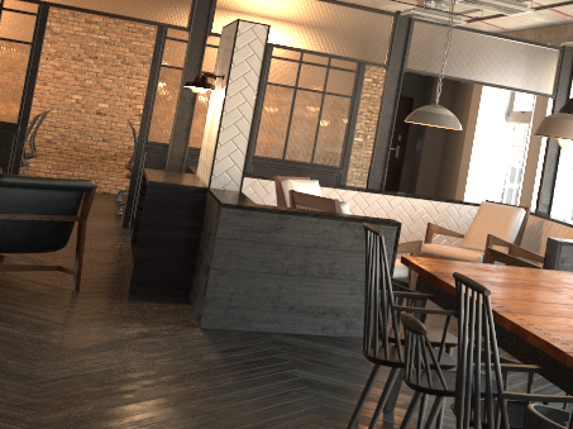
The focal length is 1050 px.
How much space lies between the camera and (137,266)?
8.69 metres

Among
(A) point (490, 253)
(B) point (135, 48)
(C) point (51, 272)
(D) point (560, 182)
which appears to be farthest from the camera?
(B) point (135, 48)

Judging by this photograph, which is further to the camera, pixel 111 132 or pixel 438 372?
pixel 111 132

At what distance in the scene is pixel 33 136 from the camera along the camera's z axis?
49.7 feet

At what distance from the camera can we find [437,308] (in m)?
9.39

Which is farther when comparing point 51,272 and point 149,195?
point 51,272

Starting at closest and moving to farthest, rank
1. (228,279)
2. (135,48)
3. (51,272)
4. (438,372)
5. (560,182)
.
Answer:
1. (438,372)
2. (228,279)
3. (51,272)
4. (560,182)
5. (135,48)

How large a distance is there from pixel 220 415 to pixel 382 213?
19.2ft

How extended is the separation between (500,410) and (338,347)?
13.2 ft

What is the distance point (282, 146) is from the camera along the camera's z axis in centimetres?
1284

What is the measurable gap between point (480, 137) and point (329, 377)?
9.75m

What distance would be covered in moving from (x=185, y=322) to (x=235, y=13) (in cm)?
467

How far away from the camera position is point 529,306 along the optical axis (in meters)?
4.64

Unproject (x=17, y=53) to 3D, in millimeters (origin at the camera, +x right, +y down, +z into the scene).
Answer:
(-2558, -1666, 12403)

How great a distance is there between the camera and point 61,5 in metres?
11.3

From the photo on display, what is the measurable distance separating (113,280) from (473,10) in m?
6.00

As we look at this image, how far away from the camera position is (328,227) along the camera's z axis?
764 centimetres

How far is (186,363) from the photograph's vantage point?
6.59m

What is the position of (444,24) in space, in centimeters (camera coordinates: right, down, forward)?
(163, -208, 1182)

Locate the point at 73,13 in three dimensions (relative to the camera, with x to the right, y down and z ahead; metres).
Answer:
(-2.67, -2.73, 16.04)

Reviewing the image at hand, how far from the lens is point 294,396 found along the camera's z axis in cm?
602

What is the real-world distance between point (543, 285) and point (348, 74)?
7696 millimetres

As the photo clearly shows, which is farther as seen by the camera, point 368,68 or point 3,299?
point 368,68
